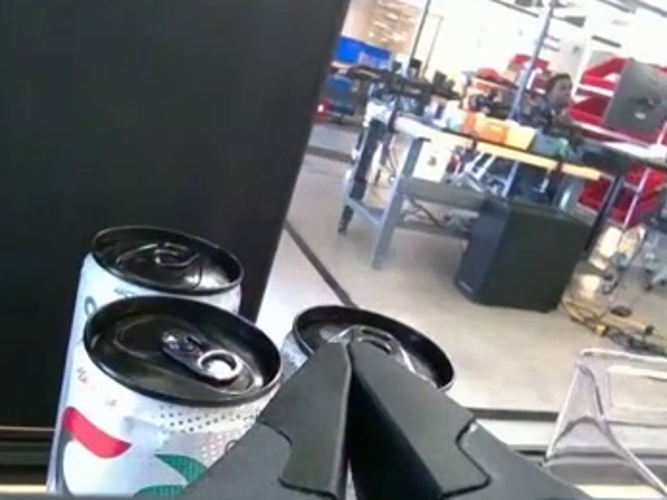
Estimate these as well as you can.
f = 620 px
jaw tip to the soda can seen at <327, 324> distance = 0.107 meters
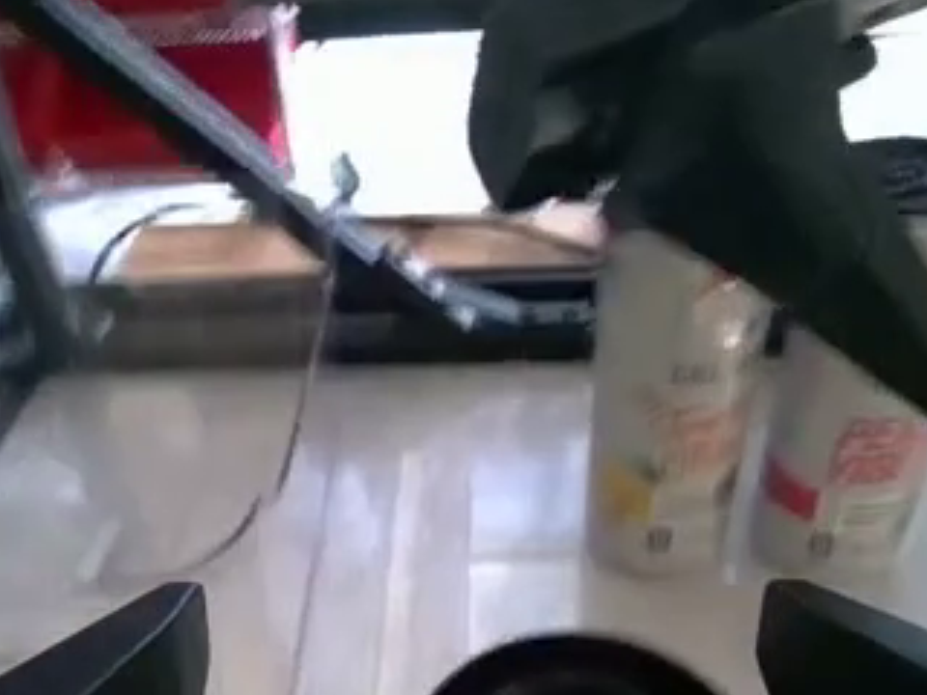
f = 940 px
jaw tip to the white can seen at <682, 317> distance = 0.208 meters
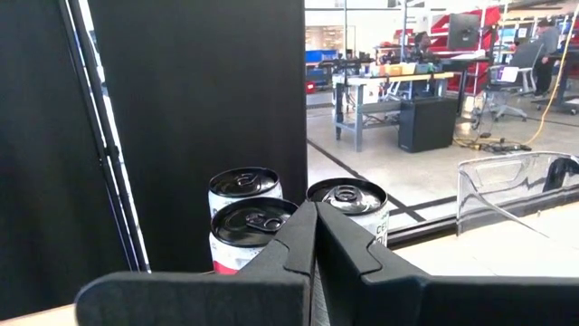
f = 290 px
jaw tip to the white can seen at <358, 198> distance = 0.095 meters
